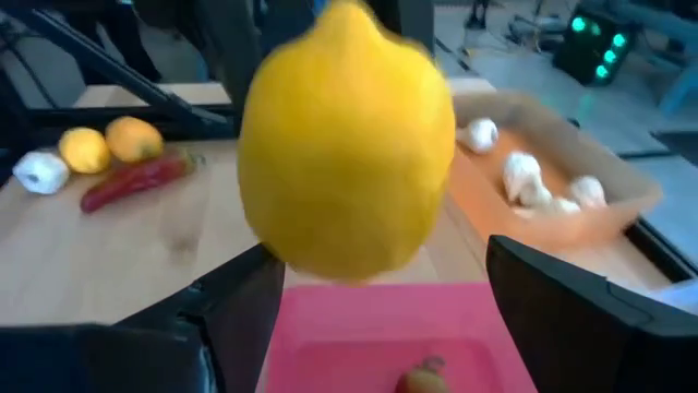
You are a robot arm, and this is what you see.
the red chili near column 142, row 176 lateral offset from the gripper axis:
Left by 25cm
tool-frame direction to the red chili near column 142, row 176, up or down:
Down
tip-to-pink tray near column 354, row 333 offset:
Left by 1cm, down by 15cm and forward by 14cm
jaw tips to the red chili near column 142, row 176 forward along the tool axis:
29cm
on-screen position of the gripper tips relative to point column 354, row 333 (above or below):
Above
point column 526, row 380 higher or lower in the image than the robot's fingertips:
Lower
